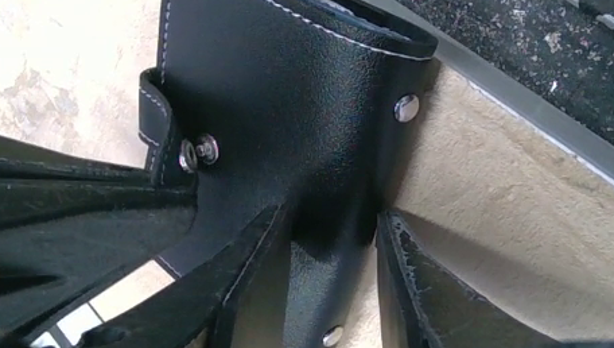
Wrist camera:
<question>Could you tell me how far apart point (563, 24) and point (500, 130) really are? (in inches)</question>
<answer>About 1.1 inches.</answer>
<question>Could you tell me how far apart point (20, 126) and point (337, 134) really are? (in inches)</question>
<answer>About 7.5 inches.</answer>
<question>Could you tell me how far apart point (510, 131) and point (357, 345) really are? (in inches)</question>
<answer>About 3.3 inches.</answer>
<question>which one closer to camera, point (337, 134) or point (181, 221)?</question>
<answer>Point (337, 134).</answer>
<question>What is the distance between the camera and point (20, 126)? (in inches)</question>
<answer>About 10.5 inches.</answer>
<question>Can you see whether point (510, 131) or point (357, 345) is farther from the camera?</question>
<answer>Point (357, 345).</answer>
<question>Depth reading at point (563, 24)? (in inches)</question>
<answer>About 4.9 inches.</answer>
